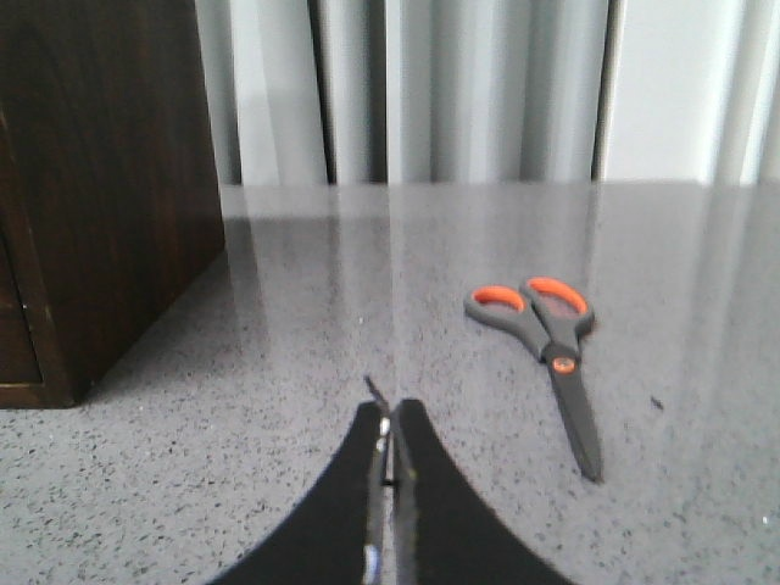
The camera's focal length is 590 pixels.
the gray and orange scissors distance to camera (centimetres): 36.6
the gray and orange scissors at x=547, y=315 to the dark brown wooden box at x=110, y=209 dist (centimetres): 25.9
